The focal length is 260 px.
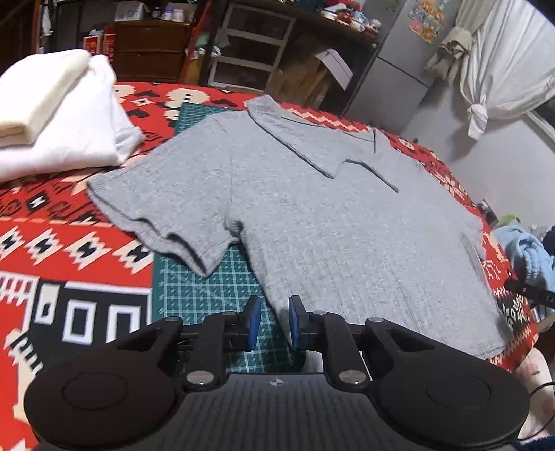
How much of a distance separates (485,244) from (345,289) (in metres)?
0.399

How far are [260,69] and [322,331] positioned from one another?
191.0cm

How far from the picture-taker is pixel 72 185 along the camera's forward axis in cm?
18.3

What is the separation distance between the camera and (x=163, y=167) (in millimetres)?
227

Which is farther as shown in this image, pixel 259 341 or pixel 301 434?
pixel 259 341

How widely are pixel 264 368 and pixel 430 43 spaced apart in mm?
1914

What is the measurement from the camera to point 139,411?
1.65 inches

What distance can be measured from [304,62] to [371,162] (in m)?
1.446

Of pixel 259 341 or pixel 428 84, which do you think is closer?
pixel 259 341

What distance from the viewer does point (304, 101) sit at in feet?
4.899

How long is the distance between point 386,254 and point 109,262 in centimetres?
24.9

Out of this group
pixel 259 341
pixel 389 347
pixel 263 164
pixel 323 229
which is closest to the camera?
pixel 389 347

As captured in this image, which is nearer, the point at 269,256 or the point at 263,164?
the point at 269,256

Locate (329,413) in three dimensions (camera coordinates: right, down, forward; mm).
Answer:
(12, 39, 48)

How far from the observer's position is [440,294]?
0.245 m

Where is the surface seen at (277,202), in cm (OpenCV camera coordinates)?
(-0.1, -3.6, 24.0)

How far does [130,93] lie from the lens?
31.2cm

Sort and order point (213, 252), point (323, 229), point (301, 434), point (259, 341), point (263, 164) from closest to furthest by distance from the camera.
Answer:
point (301, 434) → point (259, 341) → point (213, 252) → point (323, 229) → point (263, 164)

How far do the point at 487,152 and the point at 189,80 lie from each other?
1.863 metres

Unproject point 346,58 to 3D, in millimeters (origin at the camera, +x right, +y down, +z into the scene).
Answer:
(444, -1187, 1336)

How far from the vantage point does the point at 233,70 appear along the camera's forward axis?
4.933 ft

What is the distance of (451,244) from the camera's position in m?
0.328

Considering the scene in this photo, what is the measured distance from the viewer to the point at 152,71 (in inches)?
47.43
